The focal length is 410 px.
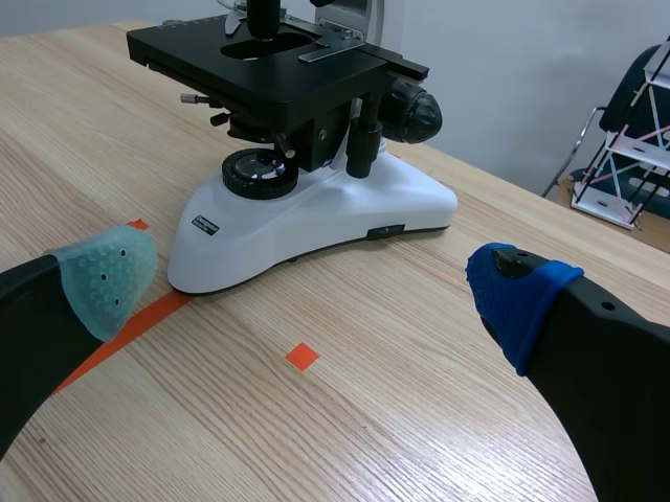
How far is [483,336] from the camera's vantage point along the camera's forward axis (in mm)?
358

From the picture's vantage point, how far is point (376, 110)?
0.319 metres

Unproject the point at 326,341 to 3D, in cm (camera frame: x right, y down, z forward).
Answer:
(-1.3, 7.5, 33.1)

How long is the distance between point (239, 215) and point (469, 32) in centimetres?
117.8

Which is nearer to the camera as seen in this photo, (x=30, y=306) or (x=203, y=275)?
(x=30, y=306)

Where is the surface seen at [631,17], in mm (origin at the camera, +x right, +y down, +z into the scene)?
(771, -617, 1074)

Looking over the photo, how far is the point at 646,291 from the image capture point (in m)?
0.435

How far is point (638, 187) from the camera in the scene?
1.133 meters

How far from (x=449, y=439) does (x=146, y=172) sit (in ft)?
1.347

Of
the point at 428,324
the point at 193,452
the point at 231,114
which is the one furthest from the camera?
the point at 428,324

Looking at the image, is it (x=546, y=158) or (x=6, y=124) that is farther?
(x=546, y=158)

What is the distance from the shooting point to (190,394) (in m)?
0.282

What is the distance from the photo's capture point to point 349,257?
1.334ft

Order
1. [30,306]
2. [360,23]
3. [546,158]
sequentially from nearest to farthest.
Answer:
1. [30,306]
2. [360,23]
3. [546,158]

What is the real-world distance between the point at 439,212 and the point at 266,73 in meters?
0.250

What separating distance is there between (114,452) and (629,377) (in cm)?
28.0

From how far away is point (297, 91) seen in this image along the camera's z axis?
23.0cm

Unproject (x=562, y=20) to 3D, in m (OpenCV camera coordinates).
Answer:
(0.616, -0.639, 1.127)

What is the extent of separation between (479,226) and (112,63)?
0.637 meters

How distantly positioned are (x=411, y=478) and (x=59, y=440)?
0.222m

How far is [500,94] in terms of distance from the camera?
1.284m

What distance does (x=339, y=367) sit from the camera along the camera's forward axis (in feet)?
1.031

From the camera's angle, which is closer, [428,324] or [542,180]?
[428,324]
